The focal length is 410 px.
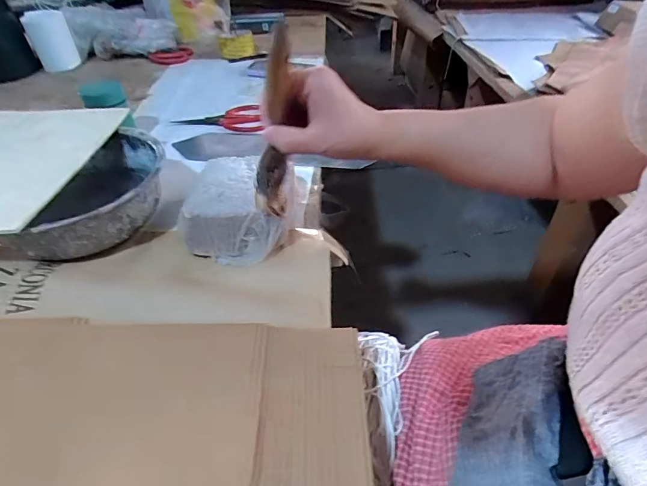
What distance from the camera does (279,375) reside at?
13.40 inches

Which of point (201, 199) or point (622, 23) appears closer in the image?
point (201, 199)

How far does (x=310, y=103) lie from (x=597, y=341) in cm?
25.9

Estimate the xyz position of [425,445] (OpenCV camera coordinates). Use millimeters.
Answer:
(89, 176, 354)

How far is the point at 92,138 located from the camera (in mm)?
563

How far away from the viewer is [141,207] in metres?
0.477

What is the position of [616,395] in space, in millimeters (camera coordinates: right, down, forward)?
(132, 69, 184)

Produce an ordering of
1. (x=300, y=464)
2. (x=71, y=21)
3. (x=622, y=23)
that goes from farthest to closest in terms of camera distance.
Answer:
(x=622, y=23), (x=71, y=21), (x=300, y=464)

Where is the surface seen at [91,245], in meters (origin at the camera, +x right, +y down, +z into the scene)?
(-0.255, 0.003, 0.448)

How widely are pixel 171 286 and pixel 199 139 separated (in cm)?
36.8

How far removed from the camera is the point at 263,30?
120.7 centimetres

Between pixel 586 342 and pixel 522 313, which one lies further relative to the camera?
pixel 522 313

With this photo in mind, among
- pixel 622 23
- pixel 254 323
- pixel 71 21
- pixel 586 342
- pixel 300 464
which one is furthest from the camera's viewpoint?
pixel 622 23

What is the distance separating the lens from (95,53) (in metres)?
1.092

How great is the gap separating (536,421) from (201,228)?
0.343m

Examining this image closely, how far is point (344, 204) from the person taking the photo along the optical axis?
65.22 inches

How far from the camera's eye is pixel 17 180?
46.5 cm

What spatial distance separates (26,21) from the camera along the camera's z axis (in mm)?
1011

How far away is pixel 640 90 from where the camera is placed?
224 mm

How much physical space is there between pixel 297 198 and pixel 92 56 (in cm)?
90.6

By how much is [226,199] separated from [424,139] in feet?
0.727

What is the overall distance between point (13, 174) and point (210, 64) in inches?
27.66

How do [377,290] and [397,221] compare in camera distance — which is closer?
[377,290]
